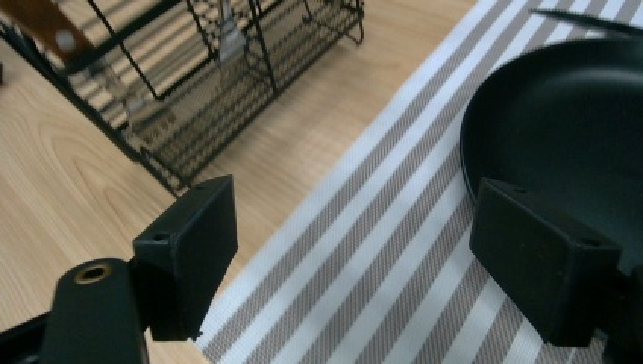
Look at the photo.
The spot at pixel (153, 263) appears at a camera distance of 0.066m.
The spot at pixel (314, 275) appears at a camera distance of 0.193m.
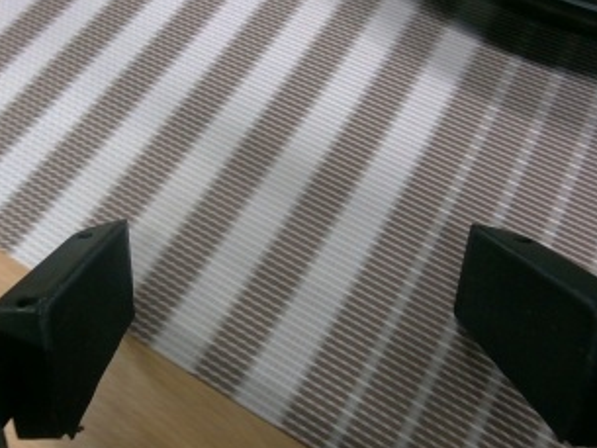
The spot at pixel (137, 290) appears at a camera distance of 0.103m.
The spot at pixel (517, 300) appears at a camera distance of 0.077m.
